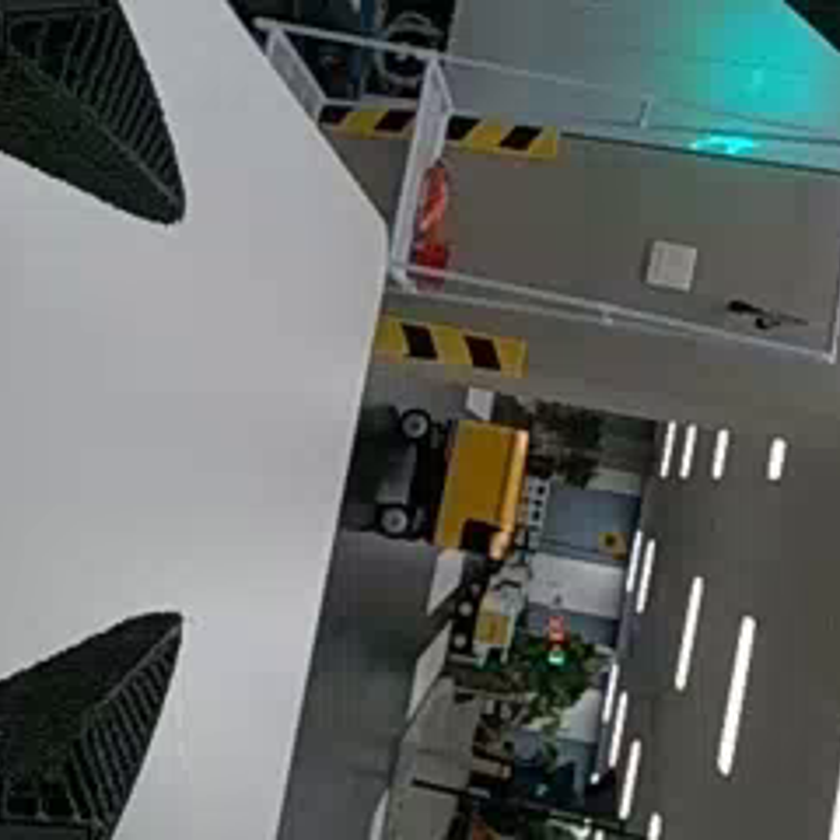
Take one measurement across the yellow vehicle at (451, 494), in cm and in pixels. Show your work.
Real size: about 69.5 cm
Endpoints: (441, 543), (468, 420)
Size in pixels = sqrt((468 - 441)^2 + (543 - 420)^2) = 126 px
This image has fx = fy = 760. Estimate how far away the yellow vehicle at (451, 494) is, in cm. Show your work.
Distance = focal length * real size / size in pixels = 760 * 69.5 / 126 = 419.2 cm
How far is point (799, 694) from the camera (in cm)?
488.4
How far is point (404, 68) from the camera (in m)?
2.38
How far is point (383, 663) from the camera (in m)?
5.09
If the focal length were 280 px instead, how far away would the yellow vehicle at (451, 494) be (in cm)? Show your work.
Distance = focal length * real size / size in pixels = 280 * 69.5 / 126 = 154.4 cm
